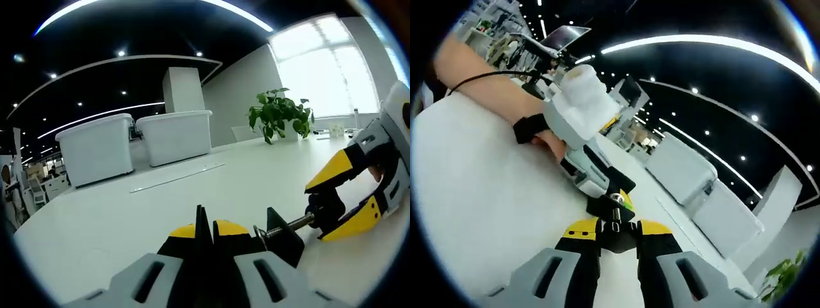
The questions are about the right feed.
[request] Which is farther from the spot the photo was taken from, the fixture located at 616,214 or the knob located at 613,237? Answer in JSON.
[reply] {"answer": "fixture"}
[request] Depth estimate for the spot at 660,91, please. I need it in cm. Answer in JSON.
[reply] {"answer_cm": 434.5}
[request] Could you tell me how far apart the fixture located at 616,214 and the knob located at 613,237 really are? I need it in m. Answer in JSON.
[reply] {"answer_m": 0.032}
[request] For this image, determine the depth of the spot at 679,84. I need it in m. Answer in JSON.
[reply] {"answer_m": 3.168}
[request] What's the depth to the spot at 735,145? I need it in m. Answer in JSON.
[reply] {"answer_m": 3.047}
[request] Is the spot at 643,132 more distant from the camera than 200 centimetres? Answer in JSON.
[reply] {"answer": true}
